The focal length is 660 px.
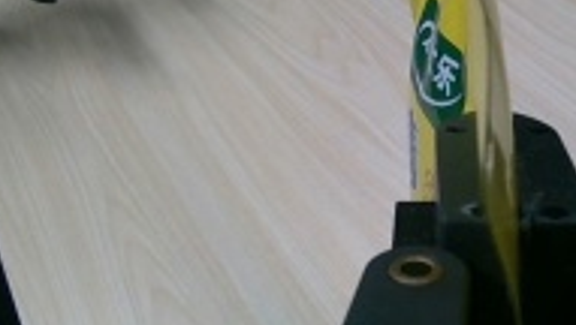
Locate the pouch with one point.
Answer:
(444, 40)

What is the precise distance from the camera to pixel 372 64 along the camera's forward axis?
45.2cm

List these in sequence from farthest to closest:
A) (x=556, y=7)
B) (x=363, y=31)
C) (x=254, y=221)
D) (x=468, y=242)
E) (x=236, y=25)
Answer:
(x=236, y=25)
(x=363, y=31)
(x=556, y=7)
(x=254, y=221)
(x=468, y=242)

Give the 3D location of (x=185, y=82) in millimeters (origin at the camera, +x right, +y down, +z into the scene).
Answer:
(-72, -59, 502)

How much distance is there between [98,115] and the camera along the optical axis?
0.51 meters

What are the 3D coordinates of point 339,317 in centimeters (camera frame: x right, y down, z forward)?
(2.8, 8.0, 34.5)

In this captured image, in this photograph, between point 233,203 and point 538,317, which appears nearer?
point 538,317

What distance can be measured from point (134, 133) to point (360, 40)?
0.17 metres

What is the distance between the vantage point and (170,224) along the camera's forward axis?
421 mm

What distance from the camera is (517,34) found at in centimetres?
42.7

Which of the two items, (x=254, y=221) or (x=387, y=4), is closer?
(x=254, y=221)

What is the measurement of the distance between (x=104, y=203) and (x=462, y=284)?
15.94 inches

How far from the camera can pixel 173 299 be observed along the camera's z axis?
15.20 inches

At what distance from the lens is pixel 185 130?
1.539 feet

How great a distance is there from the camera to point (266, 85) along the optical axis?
0.47 m

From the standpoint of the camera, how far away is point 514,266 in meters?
0.08

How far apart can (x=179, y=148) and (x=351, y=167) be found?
0.406ft

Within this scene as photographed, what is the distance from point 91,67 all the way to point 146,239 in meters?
0.19
